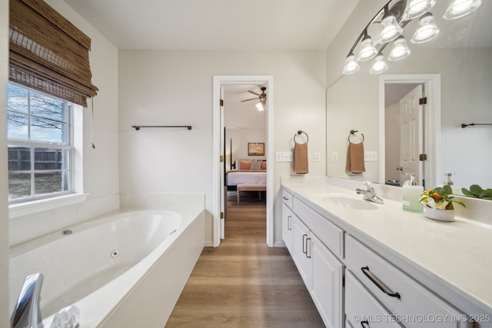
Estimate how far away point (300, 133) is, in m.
2.031
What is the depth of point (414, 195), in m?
0.930
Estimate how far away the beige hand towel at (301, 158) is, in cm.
196.6
